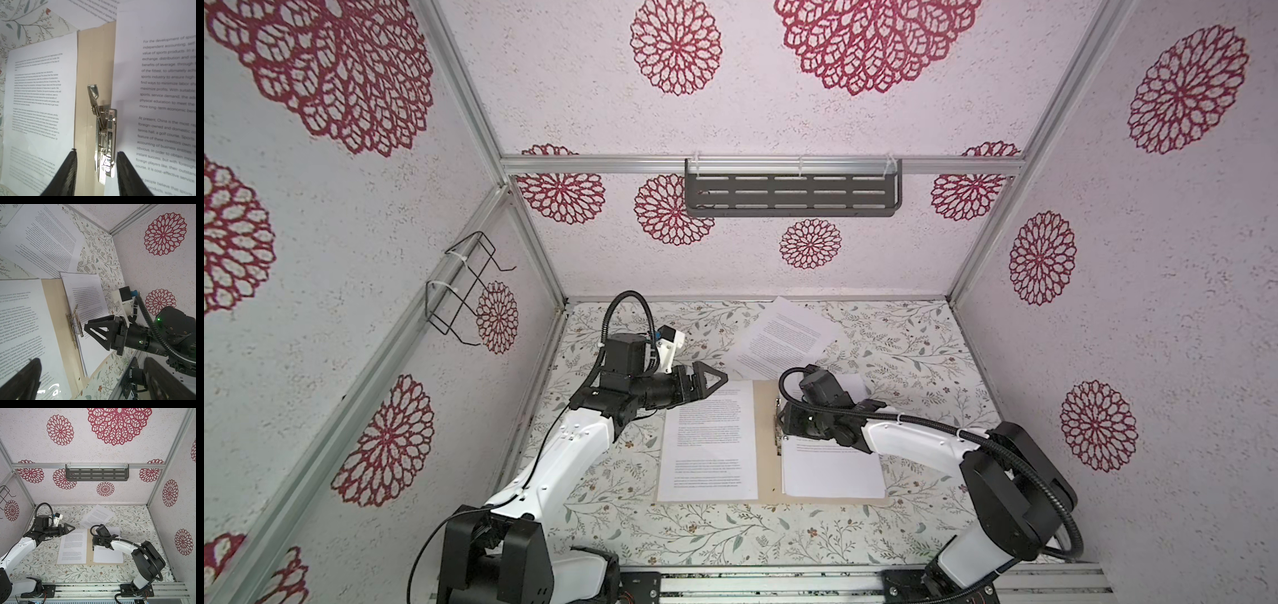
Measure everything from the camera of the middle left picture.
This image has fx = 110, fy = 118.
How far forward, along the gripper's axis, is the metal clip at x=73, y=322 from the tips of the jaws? 212 millimetres
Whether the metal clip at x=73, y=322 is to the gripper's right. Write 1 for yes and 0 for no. 0
